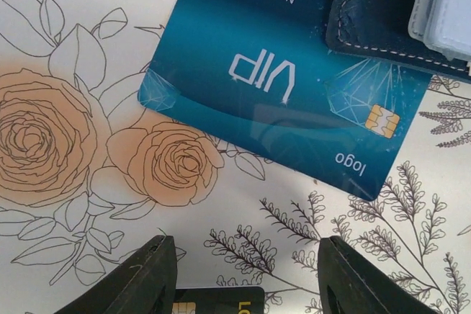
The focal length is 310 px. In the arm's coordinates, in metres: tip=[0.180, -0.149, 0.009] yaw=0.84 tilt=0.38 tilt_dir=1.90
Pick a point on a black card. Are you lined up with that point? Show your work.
Black card: at (218, 300)
Spot straight below the gripper: (244, 243)
Offset right in the image ≈ -0.009 m
Offset up in the image ≈ -0.019 m
Image right, in the arm's axes = (cos(yaw), sin(yaw)) = (cos(0.84), sin(0.84)) = (0.667, 0.745)
Image up, in the arm's axes = (-sin(yaw), cos(yaw)) = (-0.745, 0.667)
Move = offset right × image right + offset up × image up = -0.009 × (0.667, 0.745) + (-0.019) × (-0.745, 0.667) = (0.008, -0.019) m
Goal = tip + move = (0.180, -0.149) + (0.008, -0.019) = (0.188, -0.168) m
Distance to move = √(0.008² + (-0.019)²) = 0.021 m
Lined up (within 0.02 m)? 0.021 ≥ 0.02, so no
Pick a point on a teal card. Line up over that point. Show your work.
Teal card: at (274, 91)
Spot straight below the gripper: (244, 243)
Offset right in the image ≈ 0.010 m
Offset up in the image ≈ 0.048 m
Image right, in the arm's axes = (cos(yaw), sin(yaw)) = (cos(0.84), sin(0.84)) = (0.667, 0.745)
Image up, in the arm's axes = (-sin(yaw), cos(yaw)) = (-0.745, 0.667)
Move = offset right × image right + offset up × image up = 0.010 × (0.667, 0.745) + 0.048 × (-0.745, 0.667) = (-0.029, 0.039) m
Goal = tip + move = (0.180, -0.149) + (-0.029, 0.039) = (0.151, -0.110) m
Distance to move = √((-0.029)² + 0.039²) = 0.049 m
Lined up before the move (within 0.02 m)? 0.049 ≥ 0.02, so no
